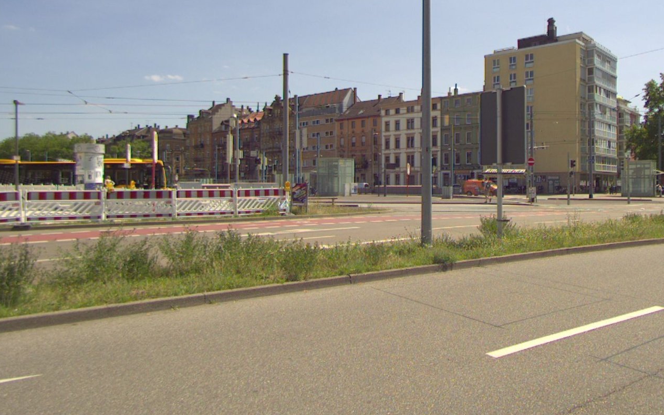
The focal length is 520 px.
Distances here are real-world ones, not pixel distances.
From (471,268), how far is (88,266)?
566 centimetres

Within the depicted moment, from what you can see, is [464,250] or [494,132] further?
[494,132]

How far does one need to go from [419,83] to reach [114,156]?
33.5m

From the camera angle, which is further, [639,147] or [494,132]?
[639,147]

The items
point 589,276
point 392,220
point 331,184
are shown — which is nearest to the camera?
point 589,276

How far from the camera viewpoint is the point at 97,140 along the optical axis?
884 inches

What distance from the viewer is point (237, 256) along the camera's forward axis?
7.96m

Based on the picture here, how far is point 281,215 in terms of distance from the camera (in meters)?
19.6

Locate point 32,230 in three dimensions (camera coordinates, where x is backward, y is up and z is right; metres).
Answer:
(-14.28, -0.56, -7.75)

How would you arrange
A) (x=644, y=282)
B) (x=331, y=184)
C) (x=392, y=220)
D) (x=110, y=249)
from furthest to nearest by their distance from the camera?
(x=331, y=184) → (x=392, y=220) → (x=110, y=249) → (x=644, y=282)

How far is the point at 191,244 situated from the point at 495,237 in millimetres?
5817

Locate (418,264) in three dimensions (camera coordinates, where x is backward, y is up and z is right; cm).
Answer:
(-786, -84, 133)

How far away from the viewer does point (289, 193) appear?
20.9 metres

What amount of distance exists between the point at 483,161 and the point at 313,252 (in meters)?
5.17

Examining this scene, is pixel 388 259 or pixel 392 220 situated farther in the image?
pixel 392 220

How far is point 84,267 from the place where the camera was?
25.3ft

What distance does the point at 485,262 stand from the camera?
830 cm

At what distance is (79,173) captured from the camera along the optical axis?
72.8ft

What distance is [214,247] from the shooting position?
8252 millimetres

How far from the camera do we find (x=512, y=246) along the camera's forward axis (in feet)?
30.5

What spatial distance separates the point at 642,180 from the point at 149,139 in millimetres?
57831

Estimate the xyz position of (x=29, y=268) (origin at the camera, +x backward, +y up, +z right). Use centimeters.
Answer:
(-679, -71, -371)

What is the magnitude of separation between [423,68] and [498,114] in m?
2.40
